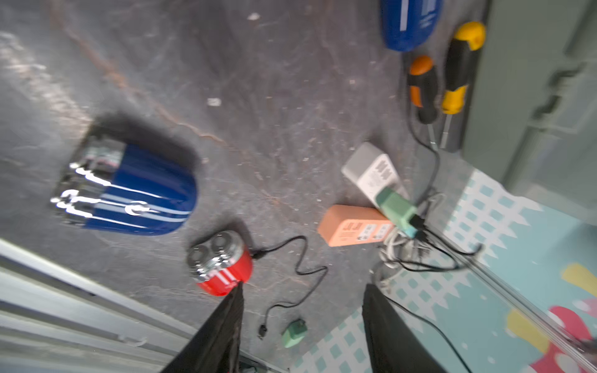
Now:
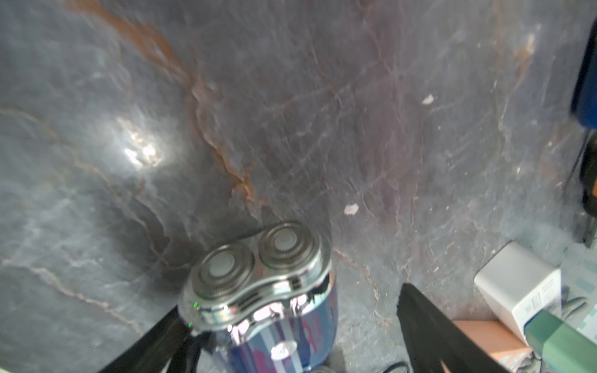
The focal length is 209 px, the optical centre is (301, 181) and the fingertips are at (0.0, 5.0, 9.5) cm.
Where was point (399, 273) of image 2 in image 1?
[274, 159]
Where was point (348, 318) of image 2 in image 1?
[240, 194]
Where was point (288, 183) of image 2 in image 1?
[151, 75]
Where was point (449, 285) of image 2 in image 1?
[321, 173]
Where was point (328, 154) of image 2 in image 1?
[179, 54]
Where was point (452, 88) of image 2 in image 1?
[272, 9]
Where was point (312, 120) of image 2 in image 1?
[156, 25]
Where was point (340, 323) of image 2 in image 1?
[234, 197]
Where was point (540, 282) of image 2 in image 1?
[373, 162]
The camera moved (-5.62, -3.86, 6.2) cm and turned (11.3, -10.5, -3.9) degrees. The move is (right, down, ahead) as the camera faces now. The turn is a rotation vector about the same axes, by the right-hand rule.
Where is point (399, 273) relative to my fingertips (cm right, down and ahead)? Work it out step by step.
Same point in image 1: (274, 159)
Lens distortion: small
Corrected for the turn = (274, 159) rotated by (-11.3, 10.5, 3.9) degrees = (313, 200)
Disparity in x = 313 - 399 = -86 px
Pixels from centre = 313 - 301 = 12 px
Depth = (focal length * move right - pixels from centre * move ahead) / disparity = (209 * (-5.62) - 12 * 6.2) / (-86) = (-1174.58 - 74.4) / (-86) = -1248.98 / (-86) = 14.5 cm
Right of the camera ~ 6.8 cm
Down from the camera ~ 6.0 cm
Offset = (right, down, depth) - fingertips = (6.8, 6.0, 14.5) - (0.0, 5.0, 9.5) = (6.8, 1.0, 5.0) cm
Between the fingers? no
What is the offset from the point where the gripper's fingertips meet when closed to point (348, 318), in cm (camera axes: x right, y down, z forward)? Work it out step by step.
Same point in image 1: (240, 194)
Lens distortion: small, but non-square pixels can throw off triangulation
Depth ~ 14.3 cm
Right of the camera ~ 3.3 cm
Down from the camera ~ 8.8 cm
Offset = (right, down, depth) - fingertips = (3.3, 8.8, 14.3) - (0.0, 5.0, 9.5) = (3.3, 3.8, 4.8) cm
Between the fingers? no
